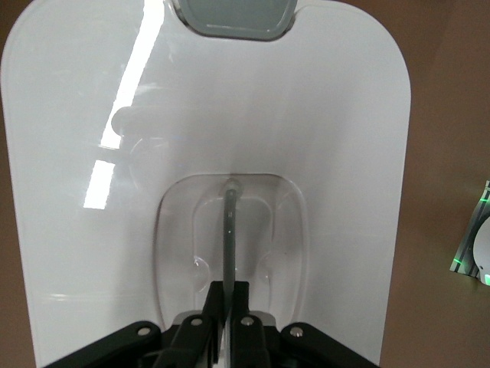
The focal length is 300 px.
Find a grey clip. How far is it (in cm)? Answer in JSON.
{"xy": [237, 17], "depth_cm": 17.7}
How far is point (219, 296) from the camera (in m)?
0.144
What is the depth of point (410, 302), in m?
0.586
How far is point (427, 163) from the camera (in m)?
0.529
